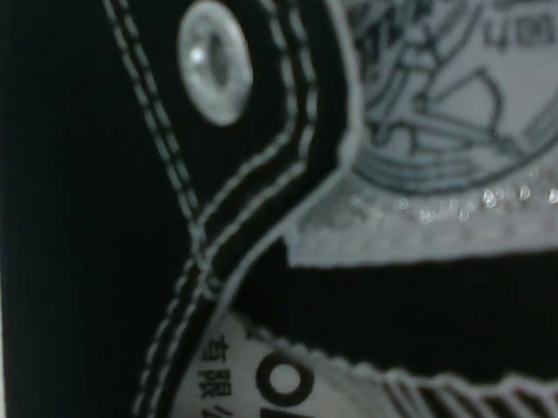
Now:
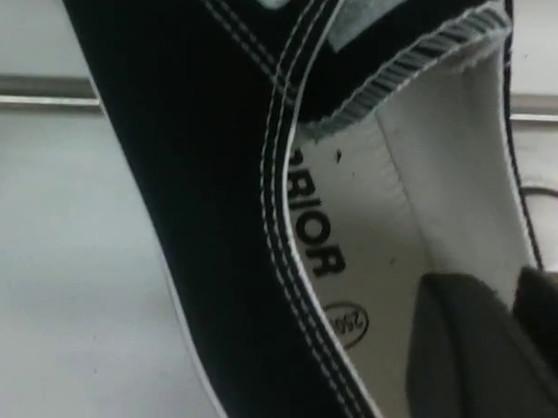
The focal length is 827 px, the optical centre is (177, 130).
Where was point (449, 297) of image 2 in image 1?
on the gripper
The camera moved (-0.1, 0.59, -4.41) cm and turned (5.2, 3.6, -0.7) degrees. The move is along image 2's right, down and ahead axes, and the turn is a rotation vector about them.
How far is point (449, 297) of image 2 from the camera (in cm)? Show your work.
Same point in image 1: it moves with the camera, so can't triangulate
Depth by eye ~ 10.9 cm
